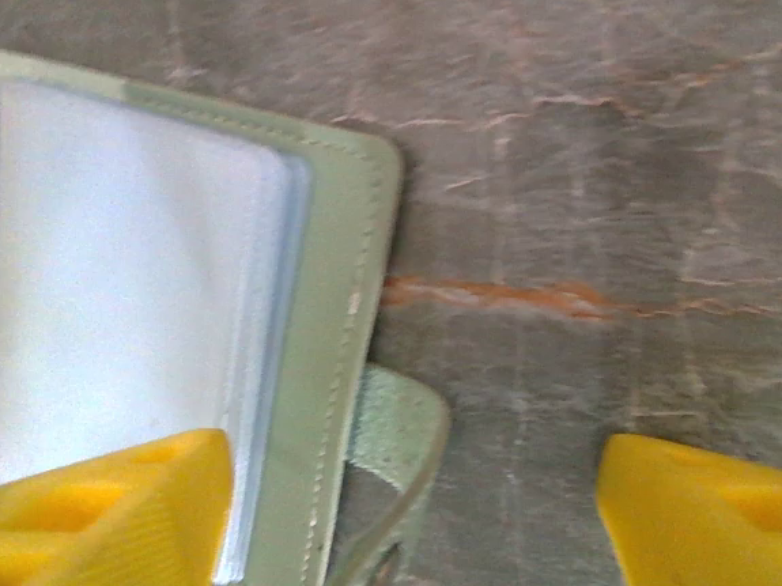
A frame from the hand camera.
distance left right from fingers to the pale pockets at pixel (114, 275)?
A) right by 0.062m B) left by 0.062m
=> B)
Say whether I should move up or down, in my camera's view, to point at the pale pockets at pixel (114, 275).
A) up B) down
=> A)
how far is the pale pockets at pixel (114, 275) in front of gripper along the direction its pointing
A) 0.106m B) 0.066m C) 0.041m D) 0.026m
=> D)
